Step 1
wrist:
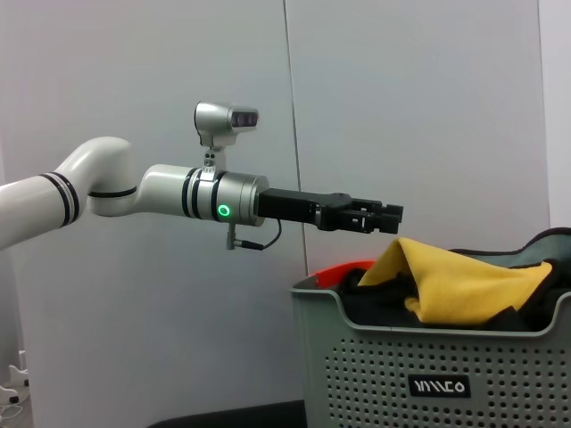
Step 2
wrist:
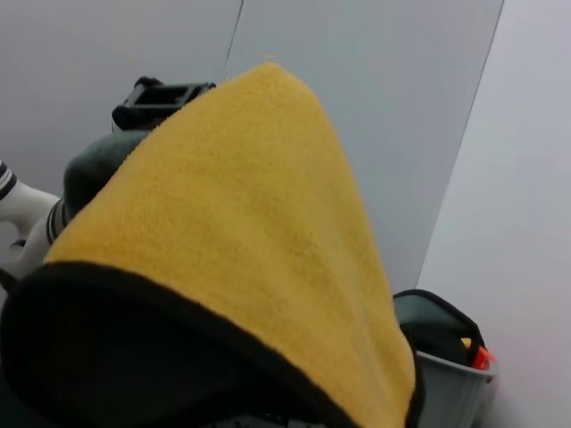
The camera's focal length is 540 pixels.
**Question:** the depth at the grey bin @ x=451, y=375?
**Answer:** 46.3 centimetres.

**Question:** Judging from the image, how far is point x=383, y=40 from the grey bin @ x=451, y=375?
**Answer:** 55.1 centimetres.

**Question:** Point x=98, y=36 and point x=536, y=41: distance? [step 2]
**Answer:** 61.7 centimetres.

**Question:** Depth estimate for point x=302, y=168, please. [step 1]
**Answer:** 80.9 centimetres.

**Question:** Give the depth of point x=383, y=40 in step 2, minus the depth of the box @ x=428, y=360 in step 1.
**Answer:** 30.0 centimetres.

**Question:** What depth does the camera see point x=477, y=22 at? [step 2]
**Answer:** 90.5 centimetres.

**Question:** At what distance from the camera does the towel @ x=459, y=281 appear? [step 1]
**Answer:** 54.8 centimetres.

